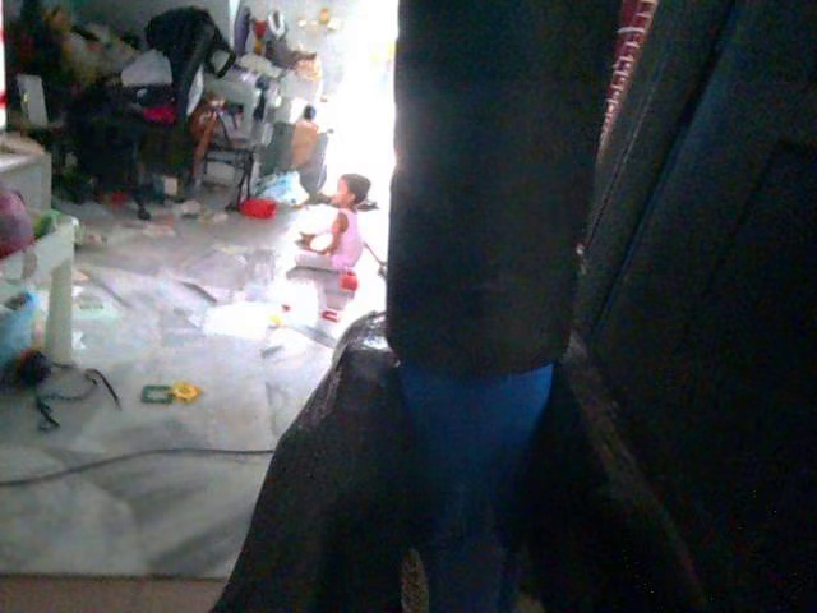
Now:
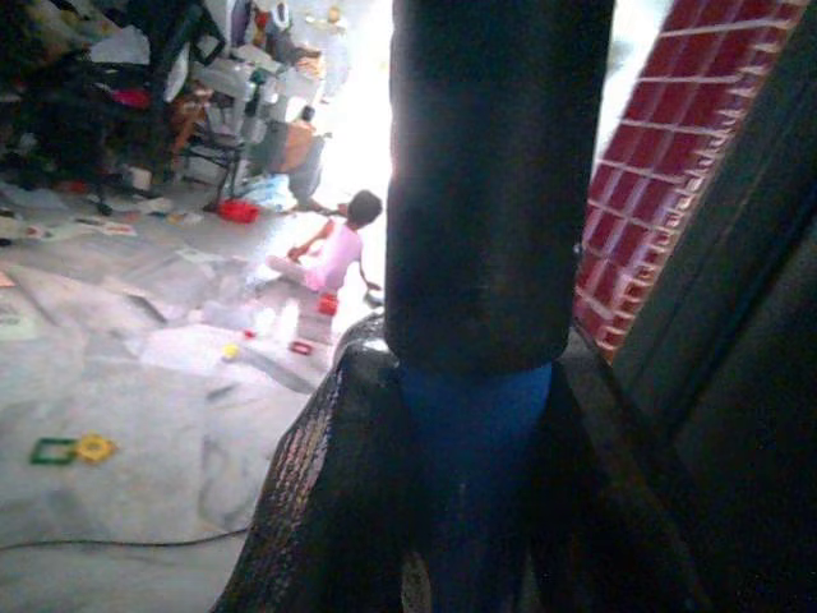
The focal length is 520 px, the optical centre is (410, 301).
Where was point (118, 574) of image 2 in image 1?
[223, 471]
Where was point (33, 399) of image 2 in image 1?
[130, 360]
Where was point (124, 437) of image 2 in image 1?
[205, 384]
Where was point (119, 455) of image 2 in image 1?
[205, 396]
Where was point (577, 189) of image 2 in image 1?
on the gripper
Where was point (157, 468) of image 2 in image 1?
[235, 403]
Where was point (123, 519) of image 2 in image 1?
[218, 437]
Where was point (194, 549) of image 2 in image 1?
hidden
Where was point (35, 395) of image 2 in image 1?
[131, 357]
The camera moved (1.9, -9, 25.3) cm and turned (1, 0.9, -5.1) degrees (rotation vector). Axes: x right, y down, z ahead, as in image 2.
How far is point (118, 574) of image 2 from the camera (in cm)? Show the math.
In image 1: (223, 471)
Lens distortion: small
With the camera's turn undone = (223, 471) rotated by (-1, -0.9, 5.1) degrees = (198, 464)
Shift in y = 464 - 574 = -110 px
Pixels from centre = 464 - 301 = 163 px
Depth = (focal length * move down - pixels from centre * move ahead) / shift = (520 * (-9) - 163 * 25.3) / (-110) = (-4680 - 4123.9) / (-110) = -8803.9 / (-110) = 80.0 cm
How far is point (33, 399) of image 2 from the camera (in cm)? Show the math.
In image 1: (130, 360)
Lens distortion: small
With the camera's turn undone = (130, 360) rotated by (-1, -0.9, 5.1) degrees = (114, 344)
Shift in x = 114 - 33 = 81 px
Pixels from centre = 114 - 410 = -296 px
Depth = (focal length * move right - pixels from centre * move ahead) / shift = (520 * 1.9 - (-296) * 25.3) / 81 = (988 - (-7488.8)) / 81 = 8476.8 / 81 = 104.7 cm
